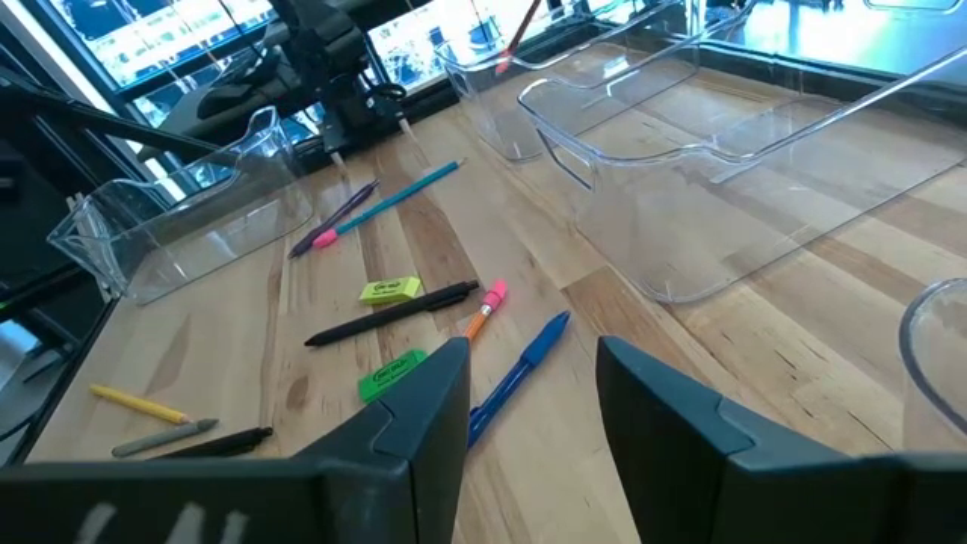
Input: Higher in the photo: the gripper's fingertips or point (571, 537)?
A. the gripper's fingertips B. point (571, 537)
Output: A
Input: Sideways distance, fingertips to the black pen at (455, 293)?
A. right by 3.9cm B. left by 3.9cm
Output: B
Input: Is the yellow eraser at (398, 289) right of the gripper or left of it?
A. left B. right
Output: A
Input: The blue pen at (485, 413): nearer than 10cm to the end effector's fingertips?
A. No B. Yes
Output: A
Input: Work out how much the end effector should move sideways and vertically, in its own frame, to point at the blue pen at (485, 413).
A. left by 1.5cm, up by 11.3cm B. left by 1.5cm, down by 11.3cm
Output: B
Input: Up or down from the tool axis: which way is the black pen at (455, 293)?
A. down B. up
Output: A
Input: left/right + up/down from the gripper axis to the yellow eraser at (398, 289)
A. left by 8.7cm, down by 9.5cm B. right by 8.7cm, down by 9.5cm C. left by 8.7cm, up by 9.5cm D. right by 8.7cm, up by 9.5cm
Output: A
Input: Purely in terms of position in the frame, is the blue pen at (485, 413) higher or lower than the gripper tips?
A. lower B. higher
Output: A
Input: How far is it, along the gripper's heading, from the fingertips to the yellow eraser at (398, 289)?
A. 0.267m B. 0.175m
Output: A
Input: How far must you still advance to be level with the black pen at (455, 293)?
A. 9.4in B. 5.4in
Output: A
